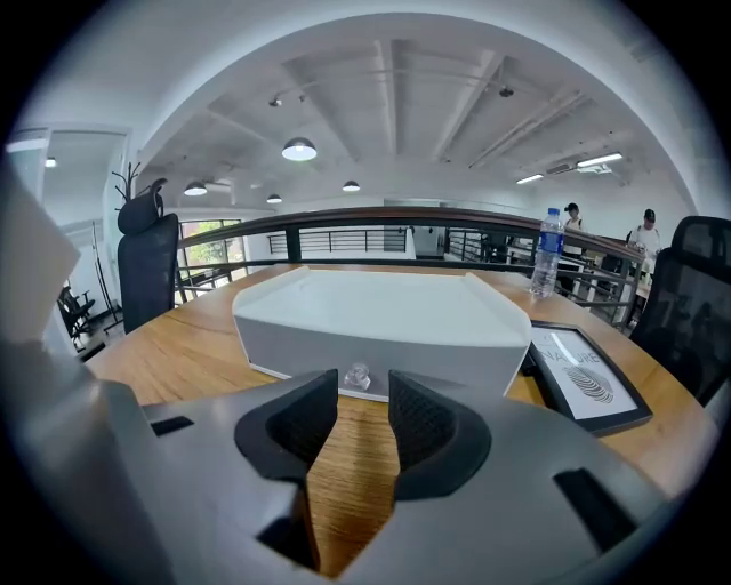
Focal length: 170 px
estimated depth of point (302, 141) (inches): 75.0
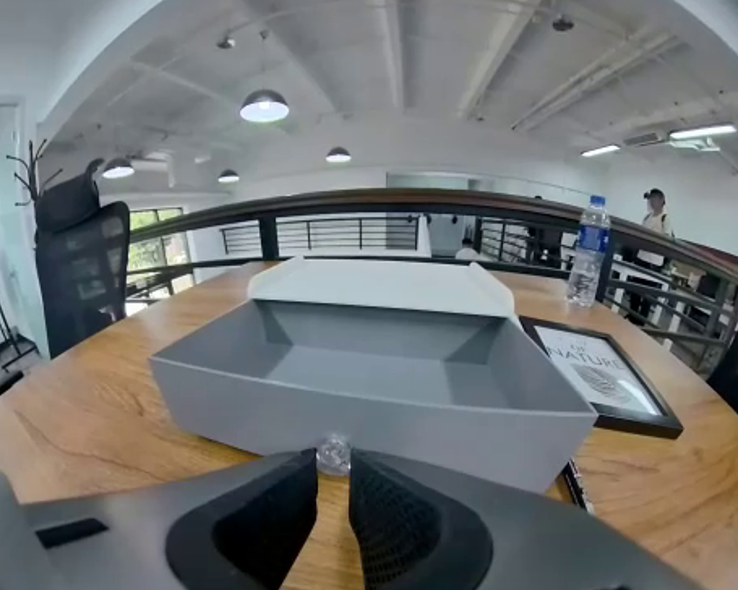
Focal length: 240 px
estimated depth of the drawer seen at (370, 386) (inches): 7.2
